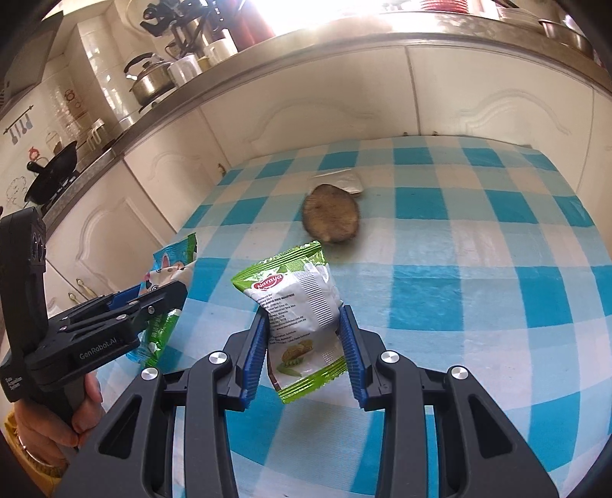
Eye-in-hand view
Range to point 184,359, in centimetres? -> About 17.6 centimetres.
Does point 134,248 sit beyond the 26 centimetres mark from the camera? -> yes
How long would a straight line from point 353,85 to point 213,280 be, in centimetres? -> Roughly 34.5 centimetres.
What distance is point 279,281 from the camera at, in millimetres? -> It's roughly 119 millimetres from the lens.
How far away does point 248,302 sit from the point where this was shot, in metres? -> About 0.201 metres from the camera.
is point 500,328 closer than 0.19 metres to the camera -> yes
